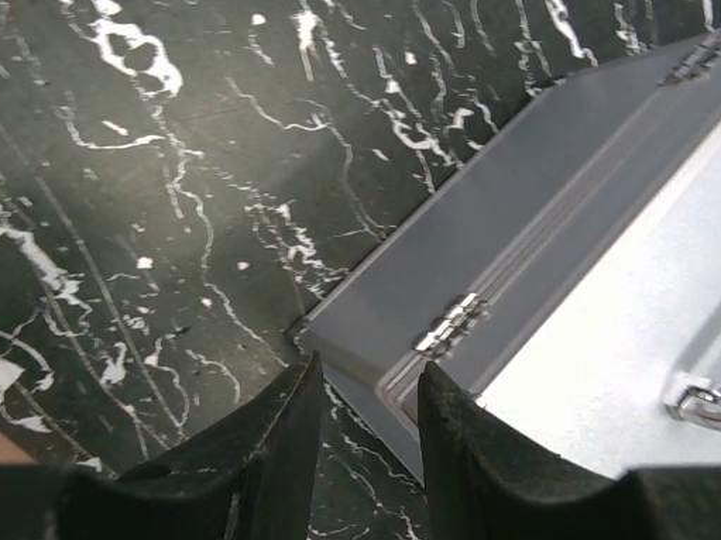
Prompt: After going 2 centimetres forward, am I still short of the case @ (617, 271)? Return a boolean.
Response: true

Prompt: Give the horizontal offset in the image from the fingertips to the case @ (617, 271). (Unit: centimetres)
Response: right by 8.8 centimetres

